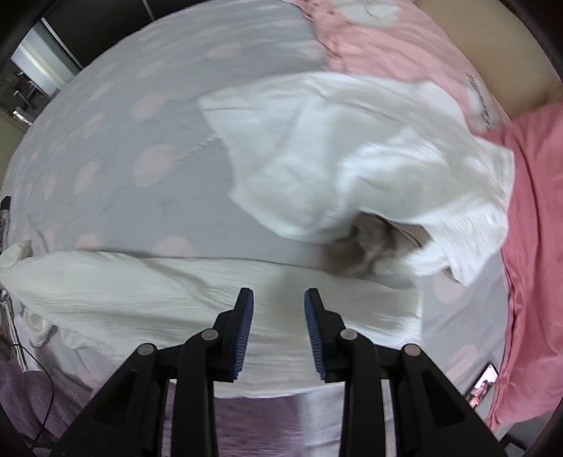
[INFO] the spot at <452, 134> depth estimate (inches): 10.1
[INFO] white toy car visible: No.
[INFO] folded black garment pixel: Not found.
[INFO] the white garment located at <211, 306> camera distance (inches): 9.6
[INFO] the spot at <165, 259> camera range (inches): 9.6
